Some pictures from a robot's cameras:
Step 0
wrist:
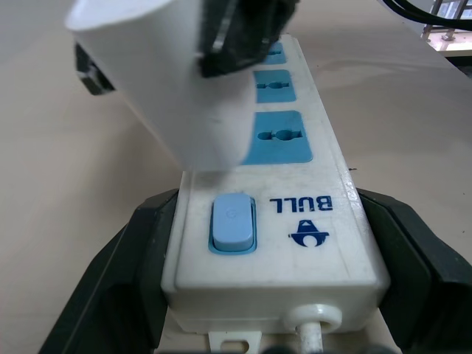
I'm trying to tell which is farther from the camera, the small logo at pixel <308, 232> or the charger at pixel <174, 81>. the small logo
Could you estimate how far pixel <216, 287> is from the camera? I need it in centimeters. 6.9 centimetres
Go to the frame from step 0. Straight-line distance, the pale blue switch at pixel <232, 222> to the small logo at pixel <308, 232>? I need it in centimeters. 2.0 centimetres
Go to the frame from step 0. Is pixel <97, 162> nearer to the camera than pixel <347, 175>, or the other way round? pixel <347, 175>
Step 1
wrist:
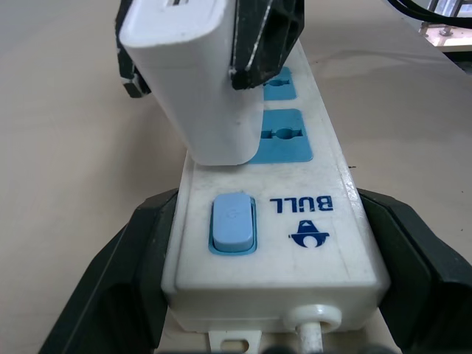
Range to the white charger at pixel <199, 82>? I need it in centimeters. 6.2 centimetres
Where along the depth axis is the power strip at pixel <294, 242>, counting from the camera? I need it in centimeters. 7.7 centimetres
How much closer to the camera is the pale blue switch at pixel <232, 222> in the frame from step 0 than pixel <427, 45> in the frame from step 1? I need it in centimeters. 16.2 centimetres
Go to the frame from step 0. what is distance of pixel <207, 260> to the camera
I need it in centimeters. 7.3 centimetres
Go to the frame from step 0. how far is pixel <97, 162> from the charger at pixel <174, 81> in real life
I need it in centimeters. 11.9 centimetres
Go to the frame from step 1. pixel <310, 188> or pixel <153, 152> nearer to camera pixel <310, 188>
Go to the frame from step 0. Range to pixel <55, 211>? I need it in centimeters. 13.3 centimetres
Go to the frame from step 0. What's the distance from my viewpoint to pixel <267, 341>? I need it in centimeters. 9.0 centimetres
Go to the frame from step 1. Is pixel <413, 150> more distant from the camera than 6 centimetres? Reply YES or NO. YES
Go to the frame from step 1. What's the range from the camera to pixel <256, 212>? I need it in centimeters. 8.4 centimetres
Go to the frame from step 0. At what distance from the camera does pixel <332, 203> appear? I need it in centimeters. 8.5 centimetres
